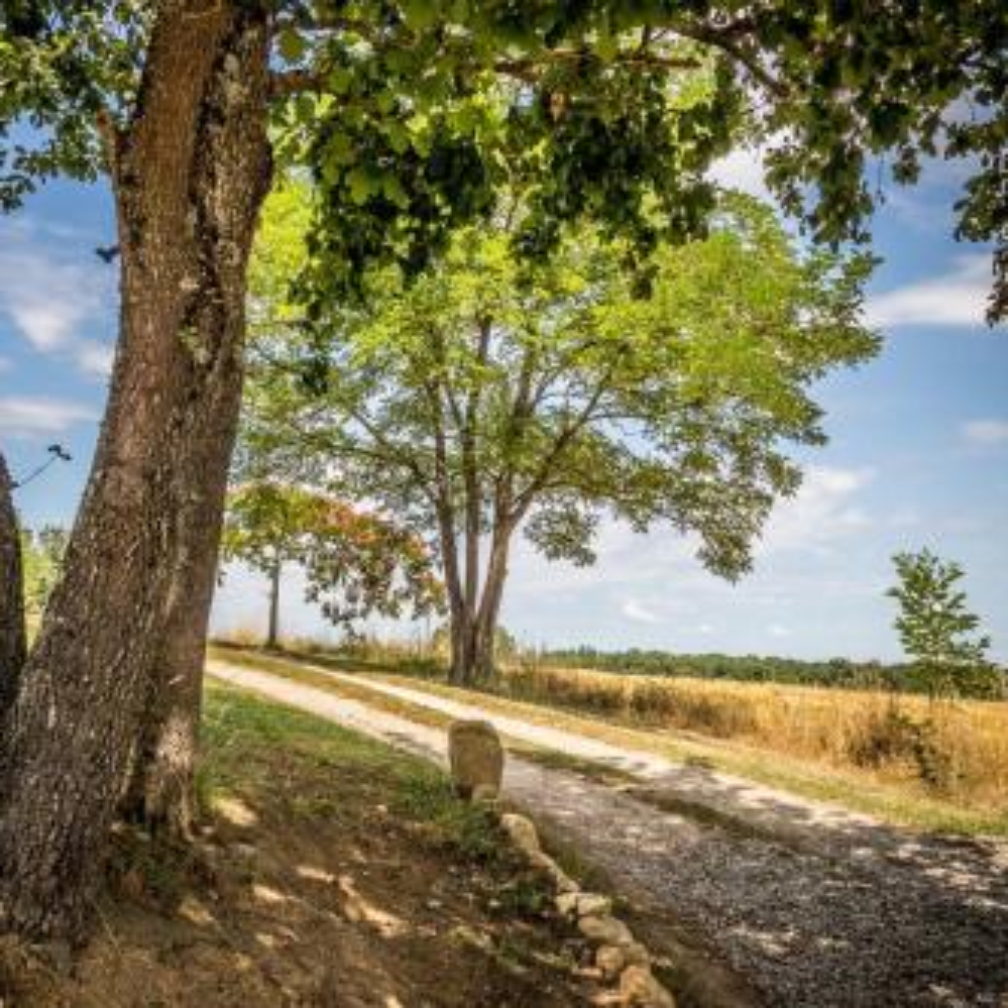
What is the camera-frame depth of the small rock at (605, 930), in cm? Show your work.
Edges: (576, 925), (631, 935)
Real span parallel to the image plane: about 35.2 cm
Span in pixels = sqrt((631 - 576)^2 + (935 - 925)^2) = 56 px
Focal length: about 870 px
Distance from the camera = focal length * real span / span in pixels = 870 * 35.2 / 56 = 546.9 cm
